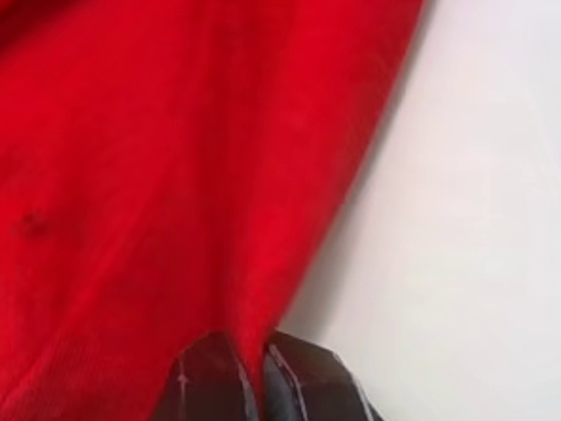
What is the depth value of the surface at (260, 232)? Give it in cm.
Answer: 9.3 cm
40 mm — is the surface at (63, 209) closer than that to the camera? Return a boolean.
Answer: false
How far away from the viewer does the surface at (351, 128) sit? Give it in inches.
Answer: 3.7 in
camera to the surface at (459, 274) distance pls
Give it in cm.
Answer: 9.8 cm
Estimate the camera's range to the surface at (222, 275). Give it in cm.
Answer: 9.5 cm
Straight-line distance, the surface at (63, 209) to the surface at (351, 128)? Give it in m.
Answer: 0.039 m
